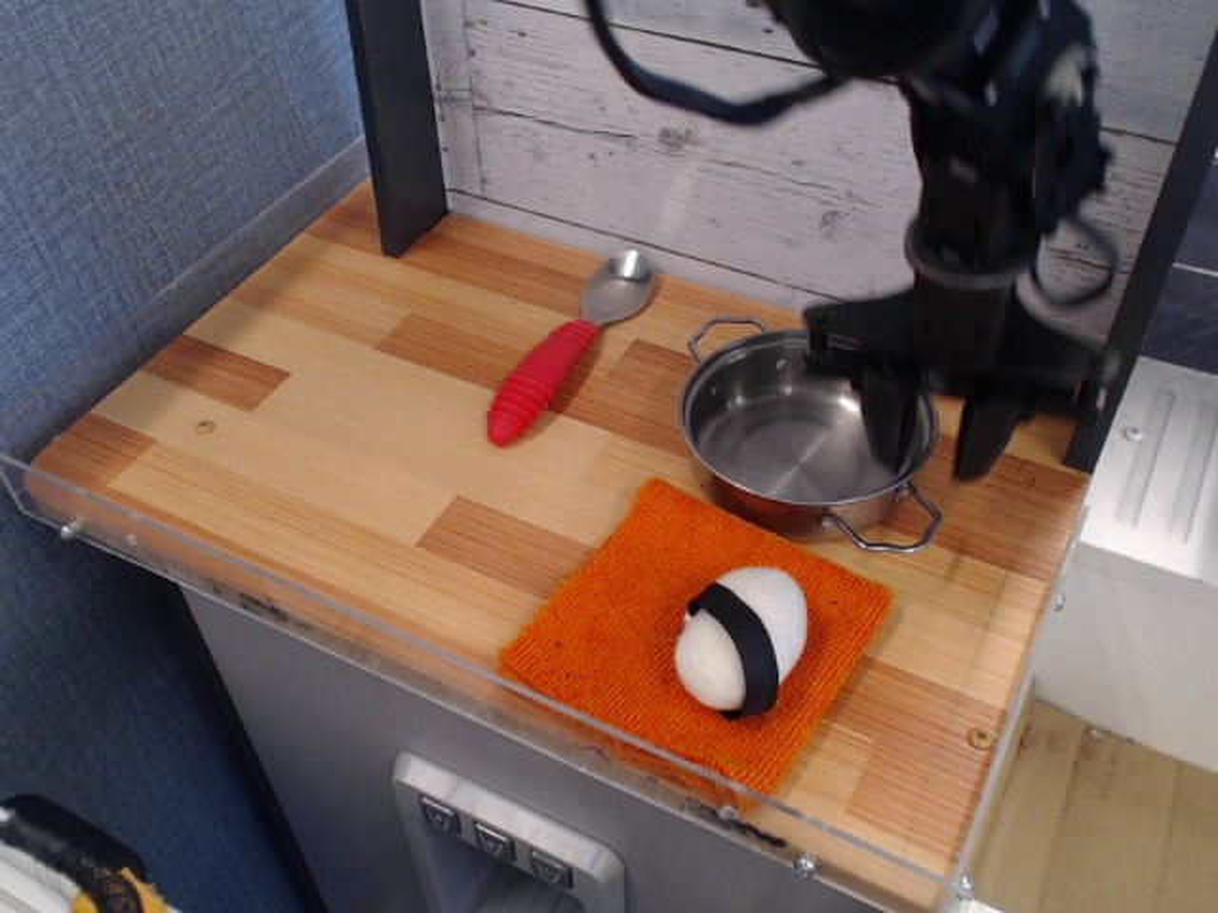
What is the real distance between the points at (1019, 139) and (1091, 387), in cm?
10.1
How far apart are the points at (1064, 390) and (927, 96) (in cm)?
12.4
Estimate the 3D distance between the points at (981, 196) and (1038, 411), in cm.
10.4
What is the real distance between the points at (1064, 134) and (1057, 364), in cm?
9.6
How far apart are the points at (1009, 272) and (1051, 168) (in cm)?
4.1
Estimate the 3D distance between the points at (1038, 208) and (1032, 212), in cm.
0.3
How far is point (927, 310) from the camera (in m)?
0.376
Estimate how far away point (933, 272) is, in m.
0.353
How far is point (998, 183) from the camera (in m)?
0.325
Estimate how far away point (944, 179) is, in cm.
33.8
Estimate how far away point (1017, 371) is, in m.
0.387
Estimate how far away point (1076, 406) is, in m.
0.397
